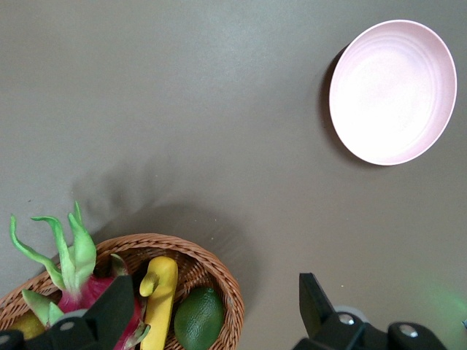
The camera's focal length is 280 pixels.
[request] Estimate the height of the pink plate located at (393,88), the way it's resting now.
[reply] about 2.1 cm
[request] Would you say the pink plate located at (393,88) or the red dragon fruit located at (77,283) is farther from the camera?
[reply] the pink plate
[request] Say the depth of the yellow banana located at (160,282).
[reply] about 31.5 cm
